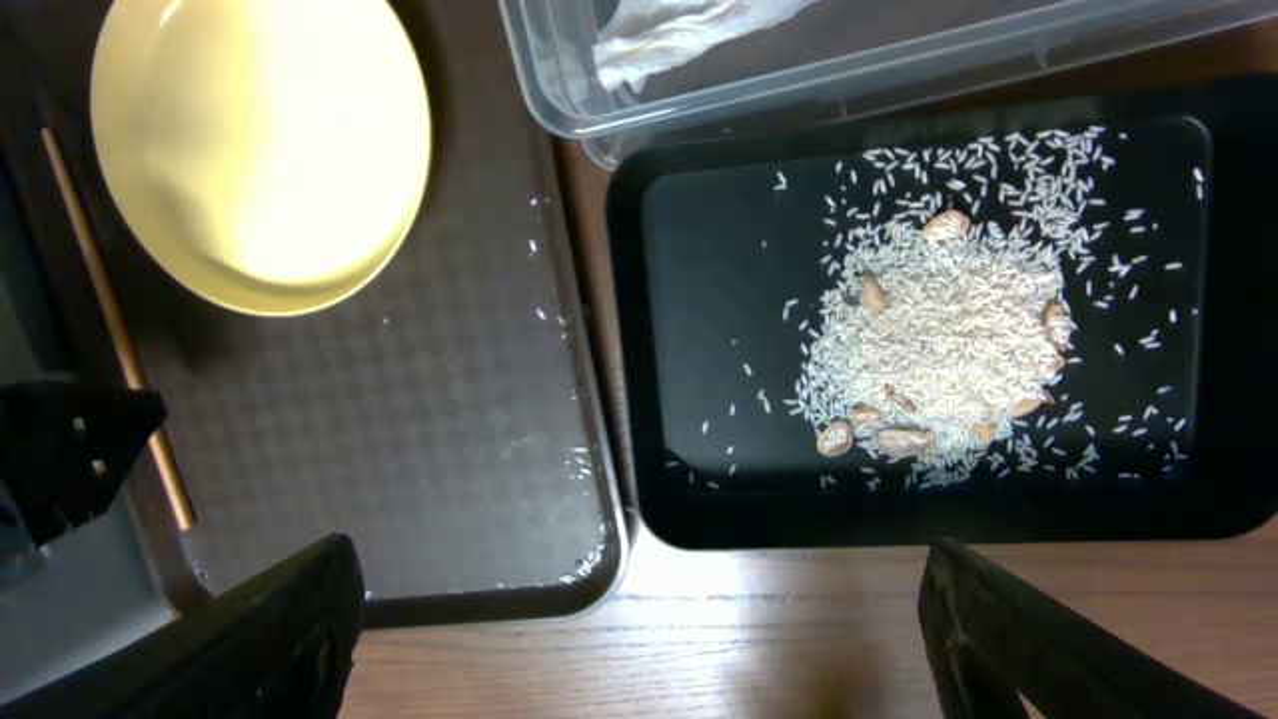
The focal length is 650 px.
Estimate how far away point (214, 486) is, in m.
0.389
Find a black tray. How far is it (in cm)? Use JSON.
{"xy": [707, 286], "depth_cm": 32.1}
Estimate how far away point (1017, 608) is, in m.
0.078
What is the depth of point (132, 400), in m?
0.335
